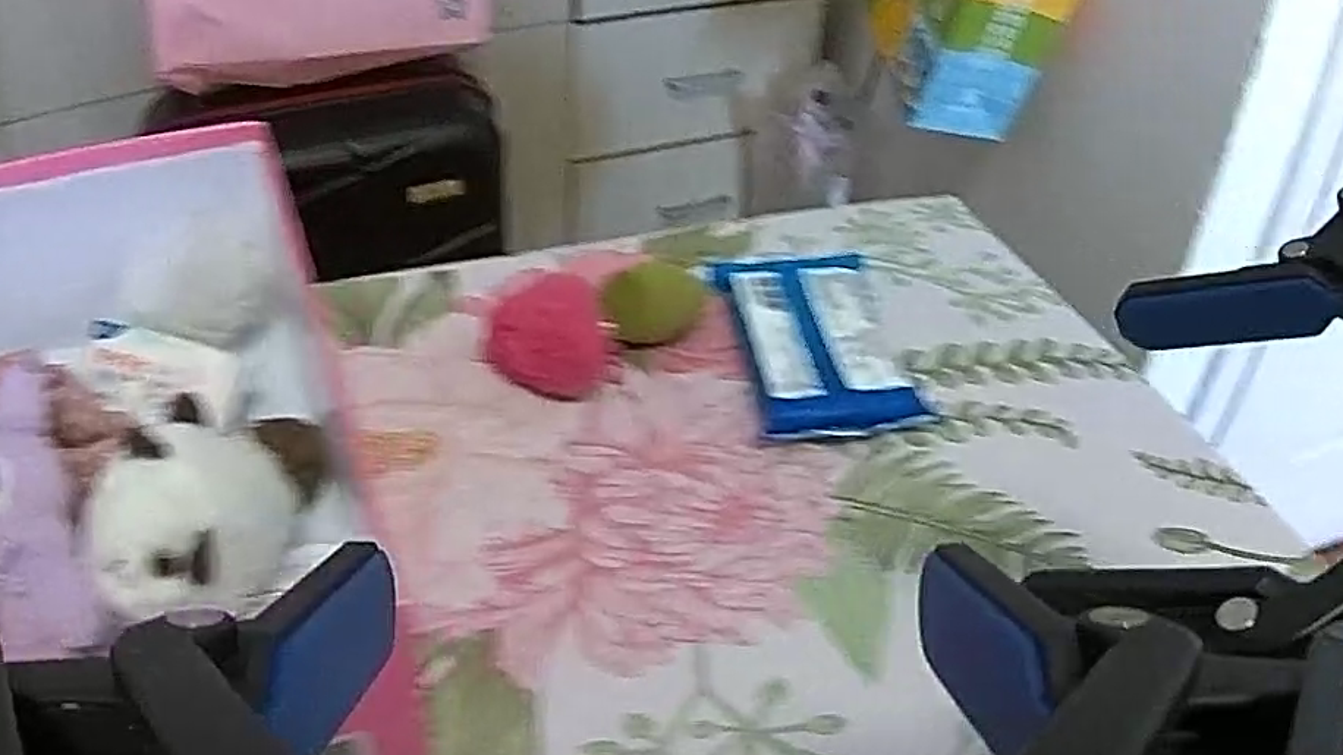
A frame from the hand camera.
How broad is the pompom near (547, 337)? 0.056 meters.
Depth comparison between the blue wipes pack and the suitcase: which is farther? The suitcase.
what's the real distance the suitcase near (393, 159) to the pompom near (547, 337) 0.523 meters.
